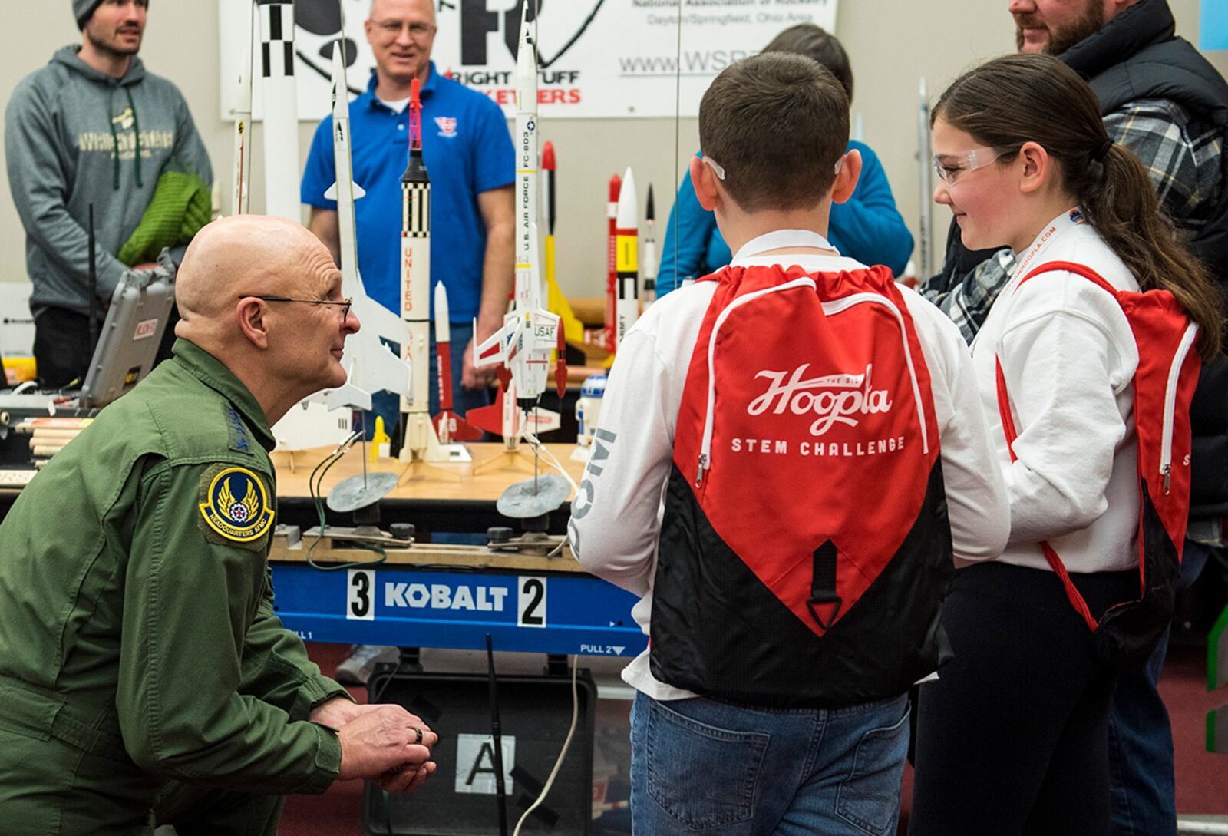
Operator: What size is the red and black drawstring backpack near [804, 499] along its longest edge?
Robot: 1.3 feet
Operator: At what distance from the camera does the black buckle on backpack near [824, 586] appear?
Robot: 6.0 feet
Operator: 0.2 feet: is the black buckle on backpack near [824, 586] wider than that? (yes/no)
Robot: No
